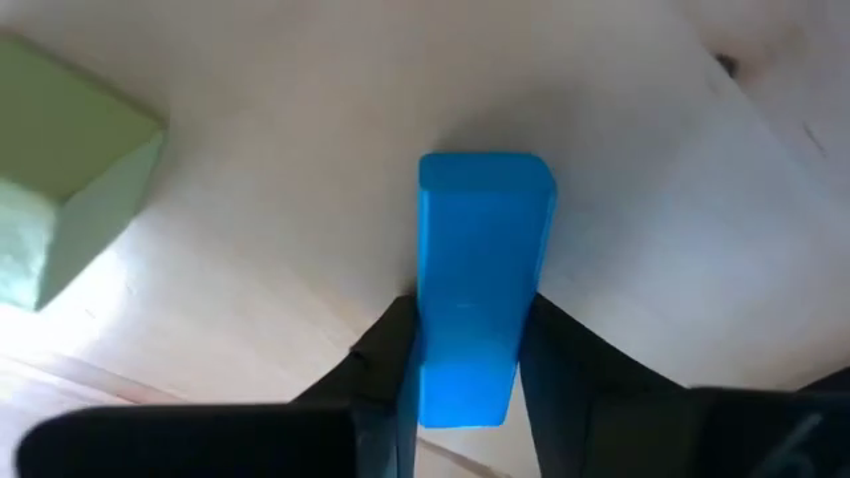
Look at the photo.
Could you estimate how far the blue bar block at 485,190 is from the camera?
7.7cm
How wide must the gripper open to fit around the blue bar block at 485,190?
2.4cm
